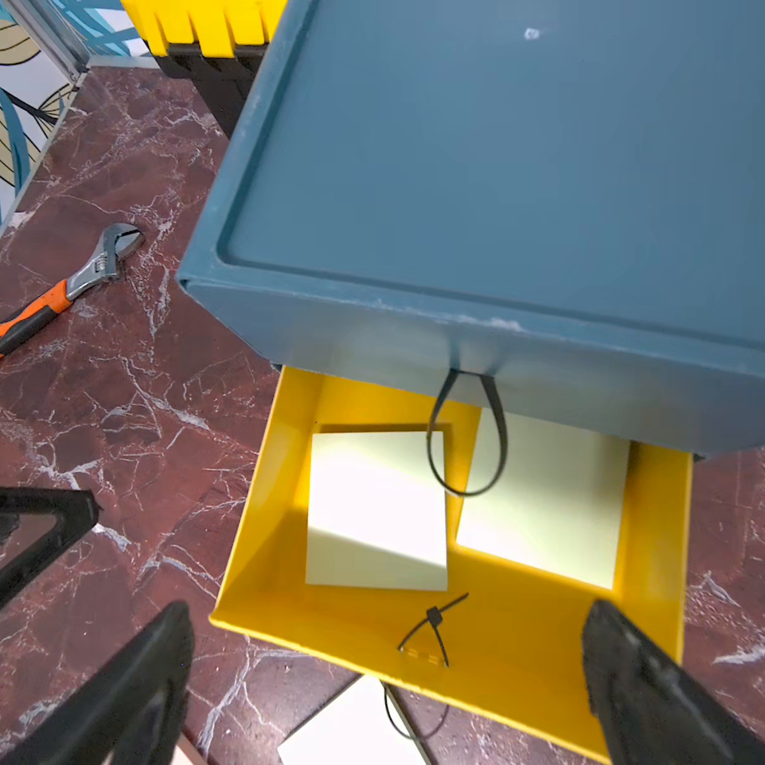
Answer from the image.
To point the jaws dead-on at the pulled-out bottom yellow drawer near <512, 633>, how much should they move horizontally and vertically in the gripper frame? right by 6.1 centimeters, then down by 11.1 centimeters
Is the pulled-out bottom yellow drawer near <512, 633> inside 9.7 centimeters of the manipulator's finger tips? no
